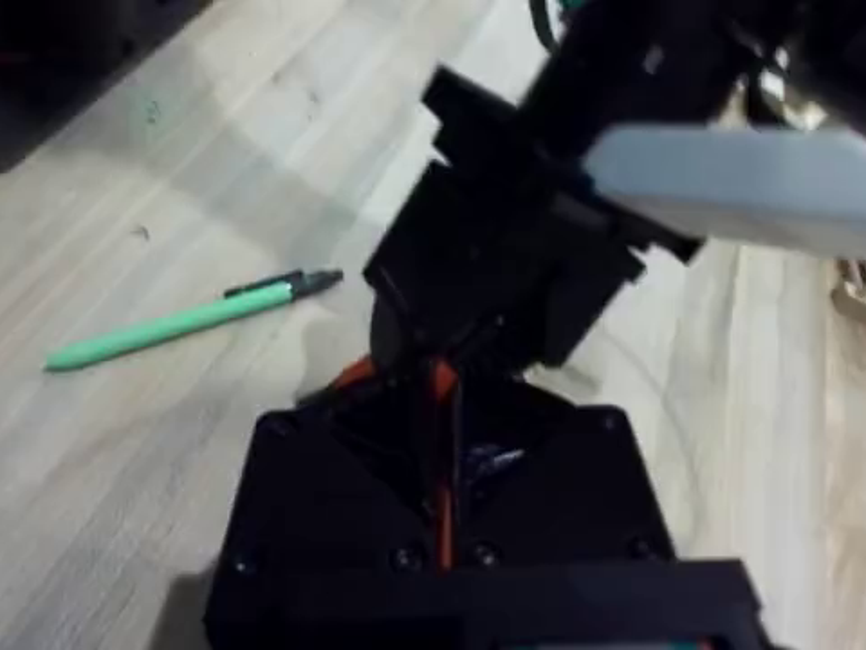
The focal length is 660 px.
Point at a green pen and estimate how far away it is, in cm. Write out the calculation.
Pixel: (186, 322)
Opposite edges: (46, 363), (342, 271)
Size in the image = √((342 − 46)² + (363 − 271)²) = 310 px
Real size ≈ 14.8 cm
Distance from the camera = focal length × real size / size in the image = 660 × 14.8 / 310 = 31.5 cm
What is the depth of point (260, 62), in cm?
42.2
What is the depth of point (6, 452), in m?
0.267
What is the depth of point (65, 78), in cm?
35.1
